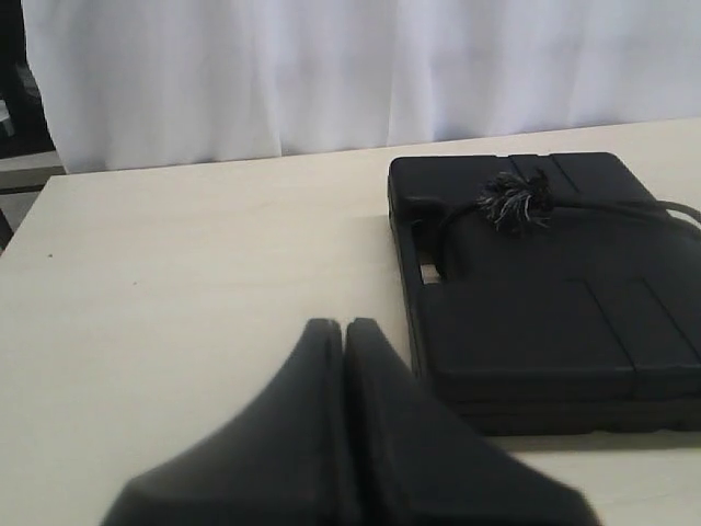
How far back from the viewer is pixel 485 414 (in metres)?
0.319

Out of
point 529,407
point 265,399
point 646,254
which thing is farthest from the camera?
point 646,254

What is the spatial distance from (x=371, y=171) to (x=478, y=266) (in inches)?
11.31

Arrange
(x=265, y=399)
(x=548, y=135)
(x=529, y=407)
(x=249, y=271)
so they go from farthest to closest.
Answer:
(x=548, y=135) → (x=249, y=271) → (x=529, y=407) → (x=265, y=399)

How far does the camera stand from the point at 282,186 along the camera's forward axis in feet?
2.027

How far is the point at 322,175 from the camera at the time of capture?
0.639 meters

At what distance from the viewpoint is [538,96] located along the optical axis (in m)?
0.712

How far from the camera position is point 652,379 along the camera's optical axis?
308 mm

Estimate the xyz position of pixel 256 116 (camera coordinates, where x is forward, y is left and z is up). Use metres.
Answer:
(0.659, 0.112, 0.149)

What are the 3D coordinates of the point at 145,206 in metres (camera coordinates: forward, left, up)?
(0.588, 0.221, 0.035)

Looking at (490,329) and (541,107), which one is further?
(541,107)

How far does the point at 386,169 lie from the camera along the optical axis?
0.648 metres

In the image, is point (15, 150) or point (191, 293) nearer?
point (191, 293)

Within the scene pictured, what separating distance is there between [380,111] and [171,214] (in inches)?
11.28

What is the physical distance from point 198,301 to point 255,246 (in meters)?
0.090

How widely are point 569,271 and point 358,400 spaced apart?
0.330 metres

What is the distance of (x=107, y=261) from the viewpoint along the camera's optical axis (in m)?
0.500

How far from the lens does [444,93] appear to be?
689mm

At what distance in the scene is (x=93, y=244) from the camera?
525 millimetres

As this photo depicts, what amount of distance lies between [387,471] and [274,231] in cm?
48.2

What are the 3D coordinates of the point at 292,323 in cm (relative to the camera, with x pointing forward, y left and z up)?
(41.9, 4.3, -6.6)

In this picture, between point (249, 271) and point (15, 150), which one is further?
point (15, 150)

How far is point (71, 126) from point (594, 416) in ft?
2.009
